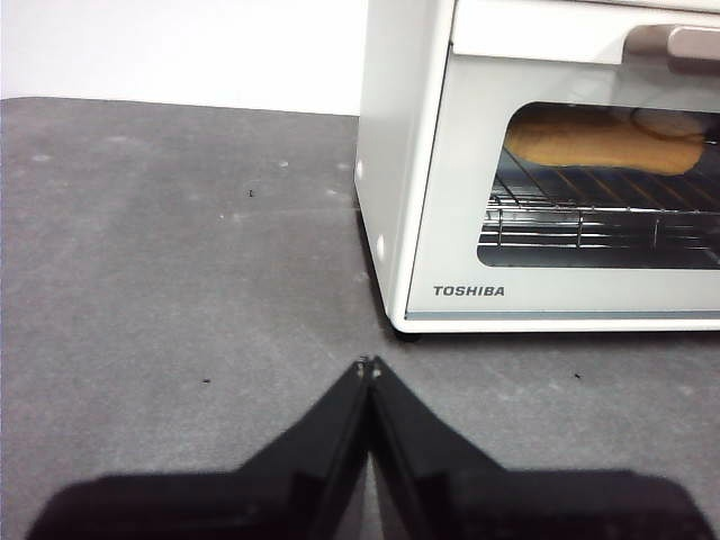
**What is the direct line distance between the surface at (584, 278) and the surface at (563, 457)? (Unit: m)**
0.095 m.

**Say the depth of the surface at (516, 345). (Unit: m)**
0.325 m.

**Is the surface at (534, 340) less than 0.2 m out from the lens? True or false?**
False.

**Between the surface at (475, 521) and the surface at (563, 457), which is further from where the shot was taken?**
The surface at (563, 457).

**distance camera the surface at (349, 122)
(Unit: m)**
0.675 m.

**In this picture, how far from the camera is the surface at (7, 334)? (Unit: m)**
0.292 m.

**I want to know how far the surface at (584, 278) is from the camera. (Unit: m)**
0.281 m.

